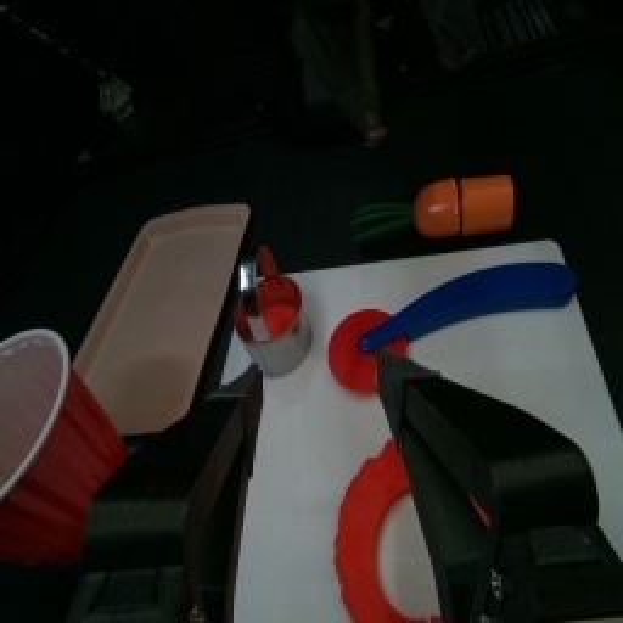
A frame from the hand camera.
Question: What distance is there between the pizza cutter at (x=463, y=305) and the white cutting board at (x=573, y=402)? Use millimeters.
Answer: 83

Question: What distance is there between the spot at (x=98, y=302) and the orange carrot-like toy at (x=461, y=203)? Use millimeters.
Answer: 386

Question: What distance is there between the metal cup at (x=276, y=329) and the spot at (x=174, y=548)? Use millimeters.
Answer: 217

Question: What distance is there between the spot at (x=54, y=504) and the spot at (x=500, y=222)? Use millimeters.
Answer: 336

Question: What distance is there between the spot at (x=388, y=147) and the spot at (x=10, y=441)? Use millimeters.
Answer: 388

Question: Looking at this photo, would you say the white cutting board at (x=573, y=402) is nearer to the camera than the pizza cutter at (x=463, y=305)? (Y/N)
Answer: Y.

